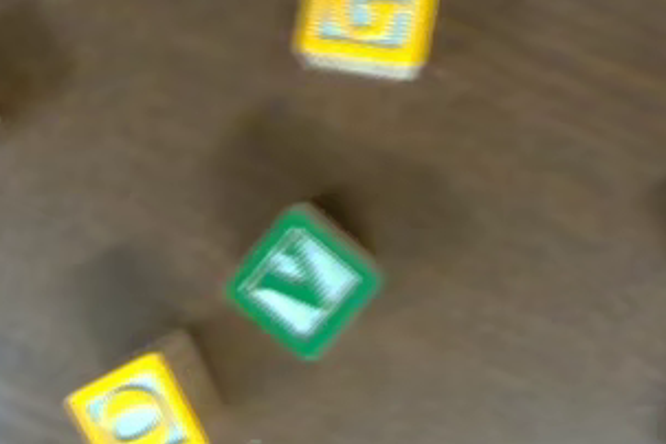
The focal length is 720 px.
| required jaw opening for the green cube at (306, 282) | 3.2 cm. |
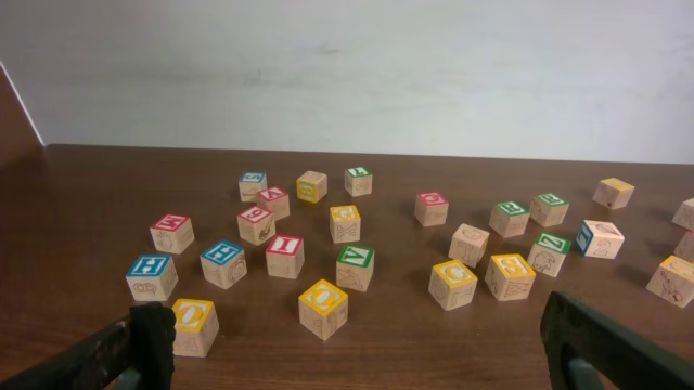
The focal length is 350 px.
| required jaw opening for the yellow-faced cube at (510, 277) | 4.5 cm. |
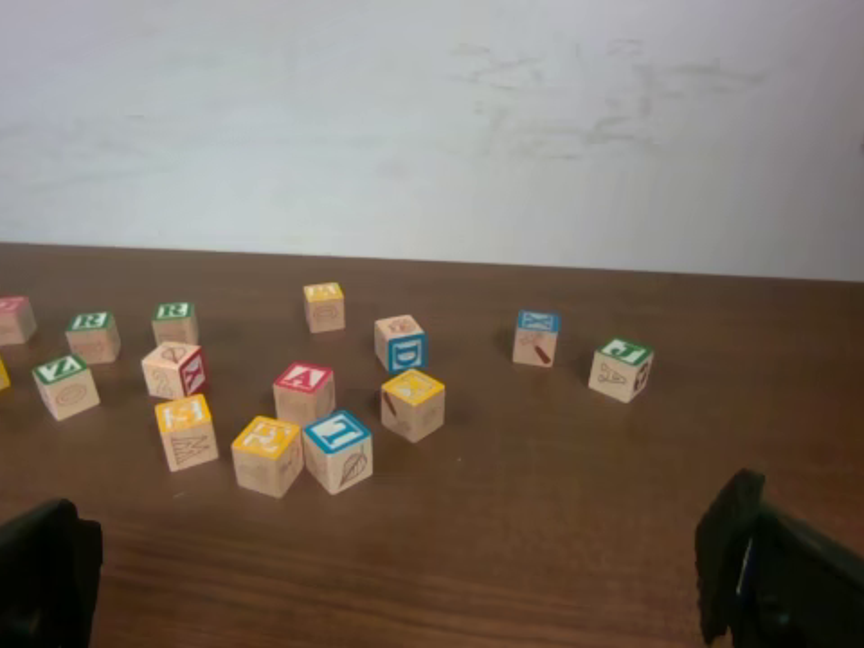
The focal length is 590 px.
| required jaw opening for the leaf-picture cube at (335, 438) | 4.2 cm. |
